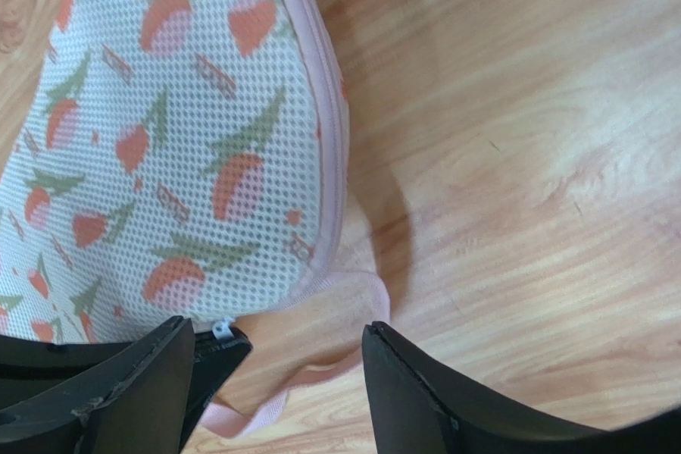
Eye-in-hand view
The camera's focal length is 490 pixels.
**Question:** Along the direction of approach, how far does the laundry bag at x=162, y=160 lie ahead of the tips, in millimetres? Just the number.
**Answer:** 79

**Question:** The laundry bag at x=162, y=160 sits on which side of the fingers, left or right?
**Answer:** left

